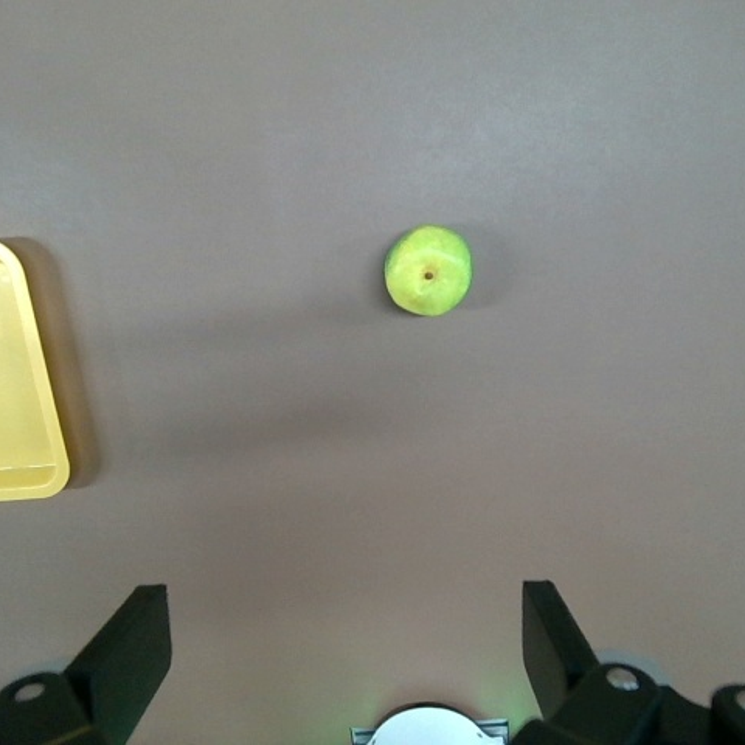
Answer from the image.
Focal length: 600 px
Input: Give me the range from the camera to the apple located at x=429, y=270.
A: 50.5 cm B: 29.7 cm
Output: A
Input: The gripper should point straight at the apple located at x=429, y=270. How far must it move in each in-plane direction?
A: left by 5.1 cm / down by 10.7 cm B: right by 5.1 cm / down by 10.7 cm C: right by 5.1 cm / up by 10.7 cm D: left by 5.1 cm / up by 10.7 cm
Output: C
